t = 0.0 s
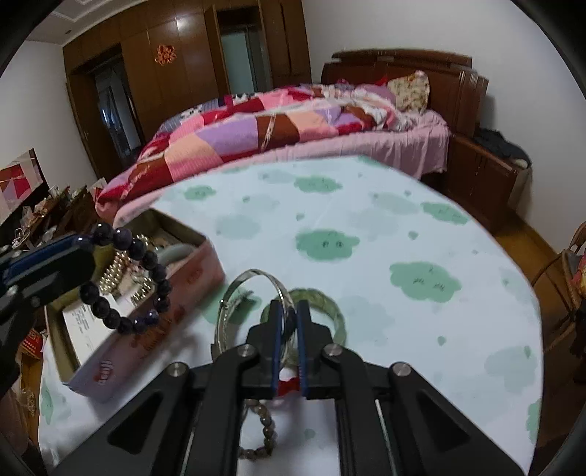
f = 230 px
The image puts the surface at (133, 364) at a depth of 145 millimetres.
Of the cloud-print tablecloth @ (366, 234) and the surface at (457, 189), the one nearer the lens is the cloud-print tablecloth @ (366, 234).
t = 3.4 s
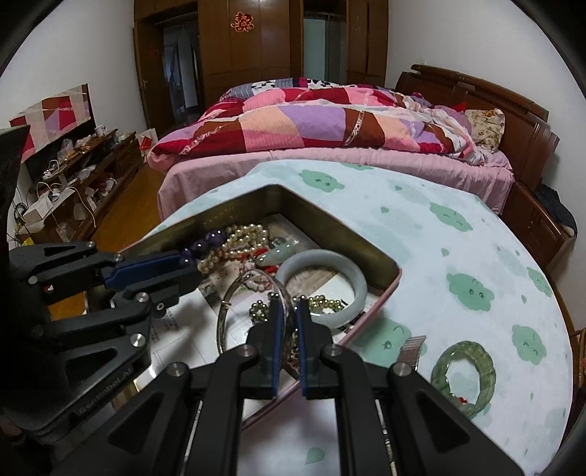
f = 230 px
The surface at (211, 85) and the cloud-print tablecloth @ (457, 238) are 3289 millimetres apart.
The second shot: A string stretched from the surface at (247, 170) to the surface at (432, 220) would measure 632 millimetres.
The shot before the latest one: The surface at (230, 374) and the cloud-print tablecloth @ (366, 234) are 206 millimetres apart.
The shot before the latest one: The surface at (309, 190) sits 308 millimetres from the camera.
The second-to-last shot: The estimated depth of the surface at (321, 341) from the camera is 87 millimetres.
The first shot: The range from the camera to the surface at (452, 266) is 180 millimetres.
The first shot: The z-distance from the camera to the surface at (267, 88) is 2688 millimetres.
